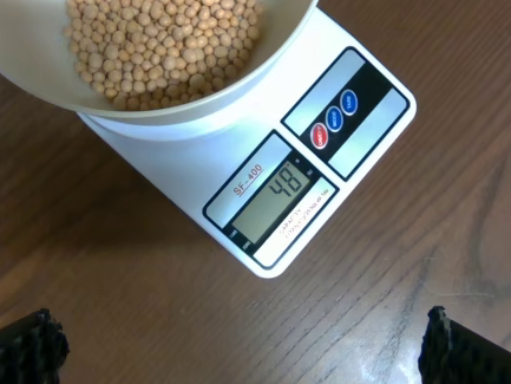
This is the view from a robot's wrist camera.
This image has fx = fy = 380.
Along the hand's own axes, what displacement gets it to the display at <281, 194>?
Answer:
0.022 meters right; 0.027 meters down; 0.145 meters forward
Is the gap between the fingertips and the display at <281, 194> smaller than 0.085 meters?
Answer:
No
